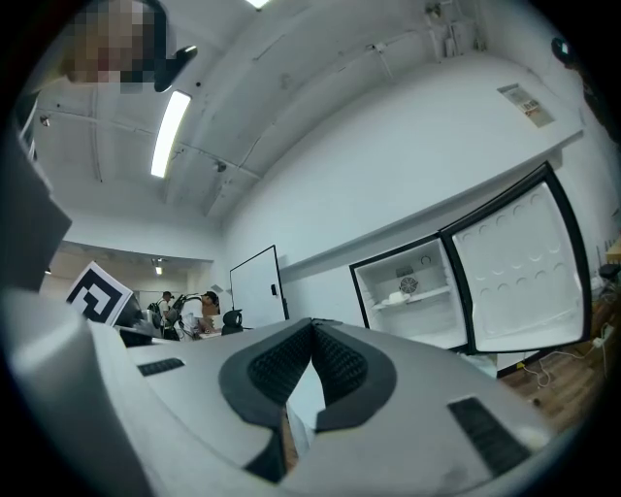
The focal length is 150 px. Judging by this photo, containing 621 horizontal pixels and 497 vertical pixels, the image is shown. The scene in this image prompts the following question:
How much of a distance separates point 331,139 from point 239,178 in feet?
5.570

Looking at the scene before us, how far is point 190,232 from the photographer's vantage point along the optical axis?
2.583 m

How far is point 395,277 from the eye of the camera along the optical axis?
2.359 ft

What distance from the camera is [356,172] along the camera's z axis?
1231 mm

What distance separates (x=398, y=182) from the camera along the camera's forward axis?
0.999 metres

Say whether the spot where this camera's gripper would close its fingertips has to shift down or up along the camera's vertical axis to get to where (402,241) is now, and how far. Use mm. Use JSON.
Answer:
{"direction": "up", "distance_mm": 101}

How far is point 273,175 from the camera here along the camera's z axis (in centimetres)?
208.6

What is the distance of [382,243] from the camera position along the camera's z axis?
1167 mm

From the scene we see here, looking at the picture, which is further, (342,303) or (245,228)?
(245,228)

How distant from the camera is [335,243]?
1.295 meters

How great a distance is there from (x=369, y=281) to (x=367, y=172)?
3.177ft

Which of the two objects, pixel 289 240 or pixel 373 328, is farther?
pixel 289 240

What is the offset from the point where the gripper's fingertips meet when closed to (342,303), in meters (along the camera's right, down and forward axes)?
(0.298, 0.482, 1.224)

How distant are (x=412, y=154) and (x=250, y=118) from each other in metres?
1.986

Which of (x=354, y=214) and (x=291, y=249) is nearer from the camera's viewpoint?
(x=354, y=214)

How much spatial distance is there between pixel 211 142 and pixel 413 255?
2.719m

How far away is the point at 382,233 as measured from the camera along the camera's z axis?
46.28 inches

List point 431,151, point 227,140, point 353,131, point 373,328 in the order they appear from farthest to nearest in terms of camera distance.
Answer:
point 227,140
point 353,131
point 431,151
point 373,328

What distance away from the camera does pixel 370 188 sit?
1142 millimetres

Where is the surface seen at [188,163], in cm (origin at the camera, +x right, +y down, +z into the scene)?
(-204.0, -139.2, 181.9)

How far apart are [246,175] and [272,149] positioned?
663 mm

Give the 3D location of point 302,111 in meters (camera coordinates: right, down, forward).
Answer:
(-0.116, -1.716, 1.456)

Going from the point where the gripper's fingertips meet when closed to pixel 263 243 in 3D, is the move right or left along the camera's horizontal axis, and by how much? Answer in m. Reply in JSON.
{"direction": "left", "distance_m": 0.663}

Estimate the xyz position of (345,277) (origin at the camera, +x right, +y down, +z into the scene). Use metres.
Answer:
(0.324, 0.282, 1.346)

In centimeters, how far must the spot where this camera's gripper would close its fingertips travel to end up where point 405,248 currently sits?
57.1

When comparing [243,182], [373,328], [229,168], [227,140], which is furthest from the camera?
[243,182]

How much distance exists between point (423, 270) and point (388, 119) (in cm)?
142.5
